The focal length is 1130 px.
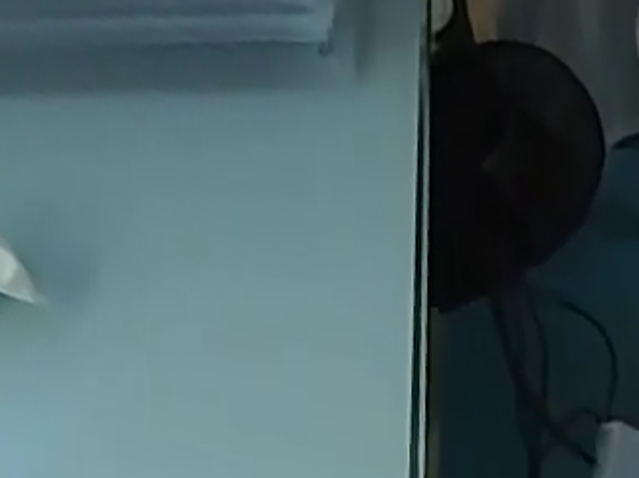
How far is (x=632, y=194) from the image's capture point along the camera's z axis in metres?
1.304

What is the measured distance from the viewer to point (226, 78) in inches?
17.09

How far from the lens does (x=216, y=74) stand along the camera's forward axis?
432mm

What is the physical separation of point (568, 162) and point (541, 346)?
6.37 inches

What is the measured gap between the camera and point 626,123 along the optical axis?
1214 millimetres

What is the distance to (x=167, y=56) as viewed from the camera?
1.401 feet

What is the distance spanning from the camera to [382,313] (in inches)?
24.25

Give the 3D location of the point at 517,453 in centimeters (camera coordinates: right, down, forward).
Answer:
(16.8, 18.2, 94.6)

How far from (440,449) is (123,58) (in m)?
0.599

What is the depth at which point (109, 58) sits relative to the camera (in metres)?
0.430

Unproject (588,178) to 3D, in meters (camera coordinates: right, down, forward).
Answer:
(0.200, -0.044, 0.843)

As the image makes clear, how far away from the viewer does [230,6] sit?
40.9 centimetres

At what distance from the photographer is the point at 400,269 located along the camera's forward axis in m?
0.588

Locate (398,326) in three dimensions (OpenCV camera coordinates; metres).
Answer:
(0.044, 0.049, 0.626)
